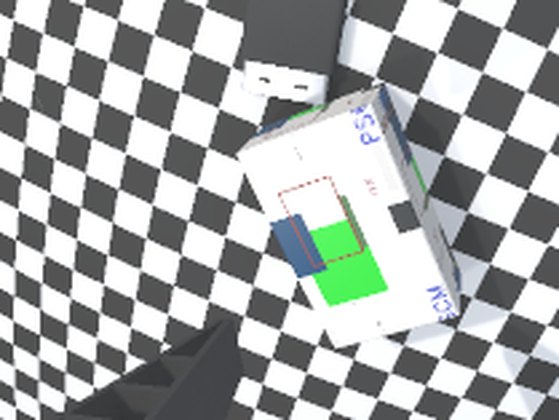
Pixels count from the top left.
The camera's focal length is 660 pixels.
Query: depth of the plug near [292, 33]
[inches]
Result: 9.1 in
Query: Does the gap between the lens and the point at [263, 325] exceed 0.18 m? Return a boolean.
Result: True
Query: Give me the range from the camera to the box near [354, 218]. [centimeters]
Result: 22.6 cm
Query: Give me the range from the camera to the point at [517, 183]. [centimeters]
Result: 23.6 cm
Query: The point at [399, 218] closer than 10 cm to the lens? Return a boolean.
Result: False
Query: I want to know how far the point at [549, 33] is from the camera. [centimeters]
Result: 21.0 cm
